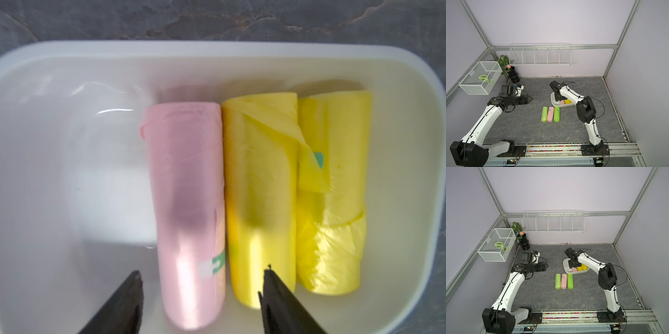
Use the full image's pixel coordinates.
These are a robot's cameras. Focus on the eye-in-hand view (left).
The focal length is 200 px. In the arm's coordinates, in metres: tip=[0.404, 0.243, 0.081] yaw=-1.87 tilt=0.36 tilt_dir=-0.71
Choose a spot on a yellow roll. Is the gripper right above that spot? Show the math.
Yellow roll: at (259, 197)
Spot straight below the gripper: (195, 261)
Offset right in the picture ≈ 0.039 m
Offset up in the picture ≈ 0.034 m
Picture right, in the arm's axes = (cos(yaw), sin(yaw)) = (cos(-1.87), sin(-1.87)) = (-0.295, -0.956)
Picture up, in the arm's axes = (-sin(yaw), cos(yaw)) = (0.956, -0.295)
Move = offset right × picture right + offset up × picture up = 0.039 × (-0.295, -0.956) + 0.034 × (0.956, -0.295) = (0.021, -0.047) m
Goal = tip + move = (0.404, 0.243) + (0.021, -0.047) = (0.425, 0.196) m
Distance to move = √(0.021² + (-0.047)²) = 0.051 m
Lined up (within 0.02 m)? 0.051 ≥ 0.02, so no
